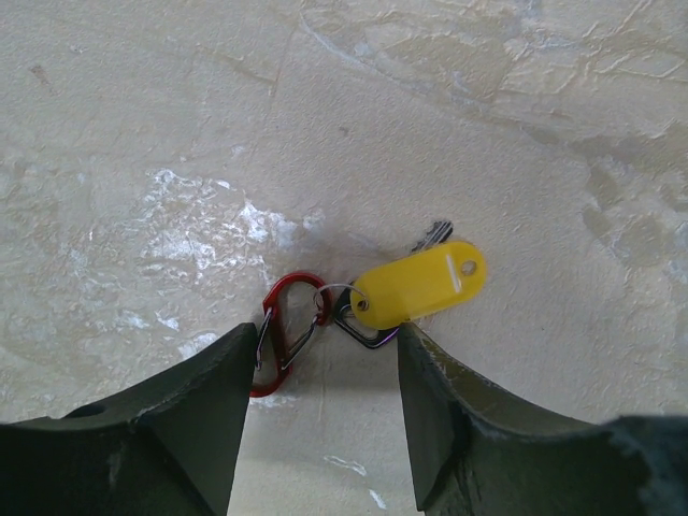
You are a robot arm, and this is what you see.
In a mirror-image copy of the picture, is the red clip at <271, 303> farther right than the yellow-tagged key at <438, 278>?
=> Yes.
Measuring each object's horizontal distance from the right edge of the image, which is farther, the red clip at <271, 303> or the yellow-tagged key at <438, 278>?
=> The red clip.
